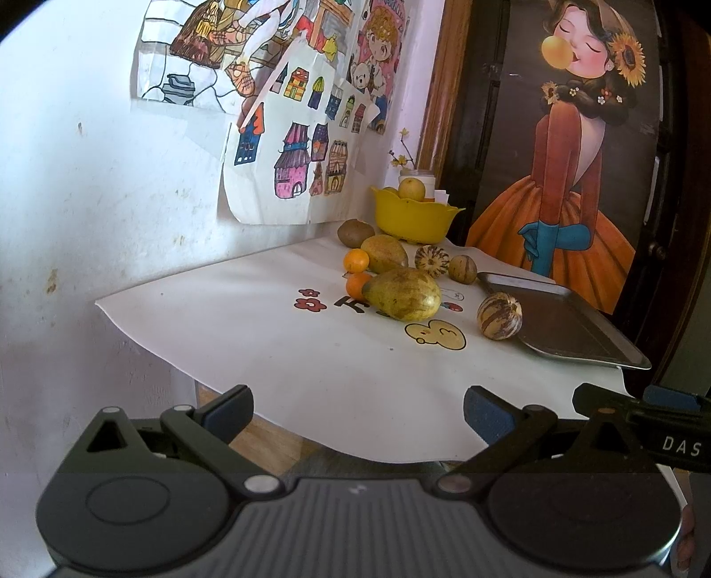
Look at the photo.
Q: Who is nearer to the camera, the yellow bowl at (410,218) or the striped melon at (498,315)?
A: The striped melon
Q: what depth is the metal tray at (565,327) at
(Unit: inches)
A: 15.9 inches
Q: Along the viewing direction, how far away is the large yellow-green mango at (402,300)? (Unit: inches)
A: 11.9 inches
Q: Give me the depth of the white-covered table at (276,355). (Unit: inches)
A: 9.0 inches
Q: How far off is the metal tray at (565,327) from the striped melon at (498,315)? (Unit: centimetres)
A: 18.0 centimetres
